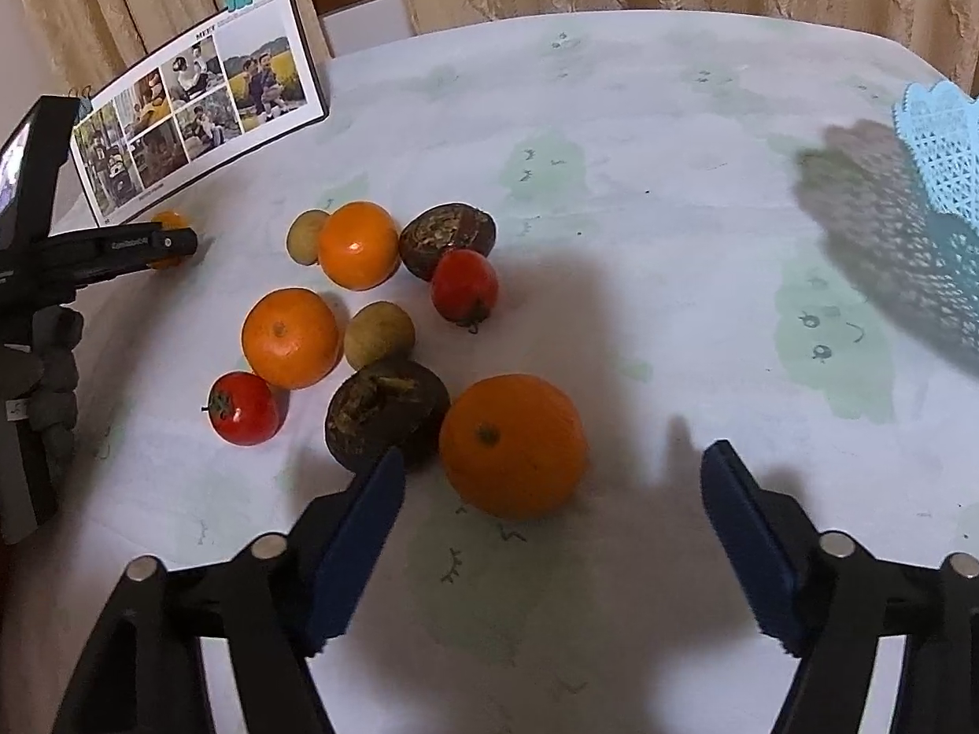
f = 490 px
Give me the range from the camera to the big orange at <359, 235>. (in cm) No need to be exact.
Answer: 19 centimeters
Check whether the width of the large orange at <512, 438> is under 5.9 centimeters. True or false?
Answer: True
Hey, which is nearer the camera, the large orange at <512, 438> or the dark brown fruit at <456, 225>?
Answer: The large orange
